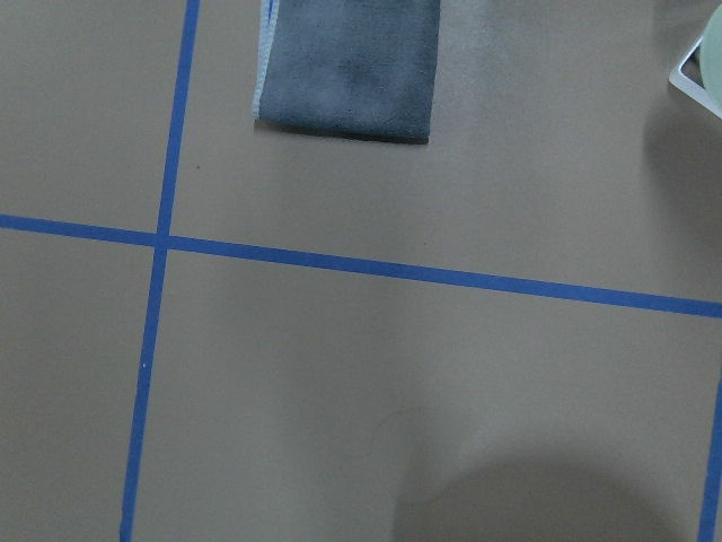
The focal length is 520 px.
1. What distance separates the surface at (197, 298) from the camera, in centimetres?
38.2 centimetres
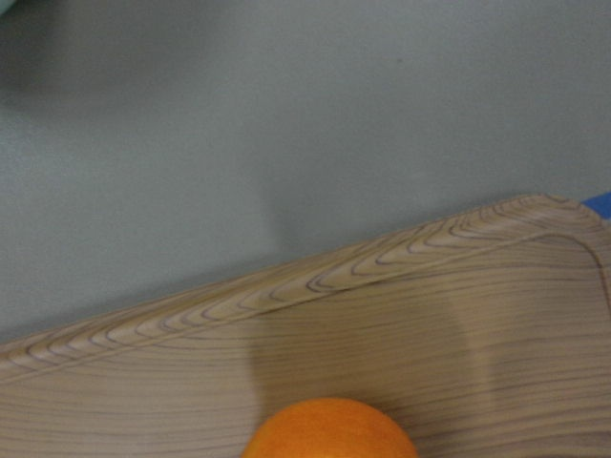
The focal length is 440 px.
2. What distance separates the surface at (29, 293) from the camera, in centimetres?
18.7 centimetres
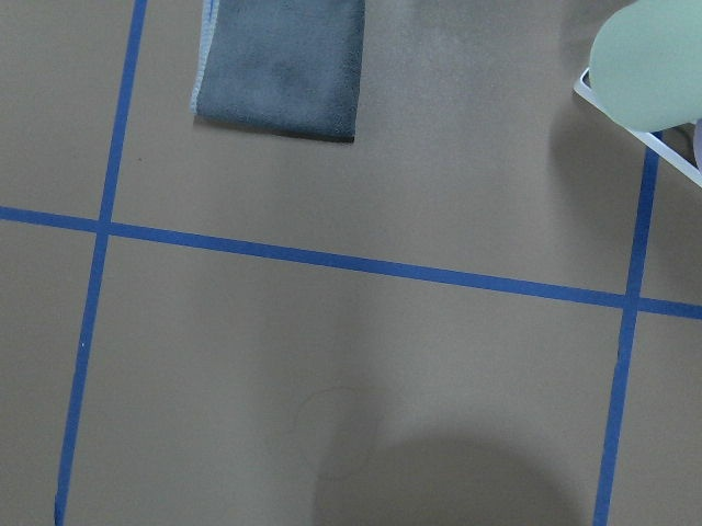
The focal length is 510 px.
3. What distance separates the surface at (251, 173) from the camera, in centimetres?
38.7 centimetres
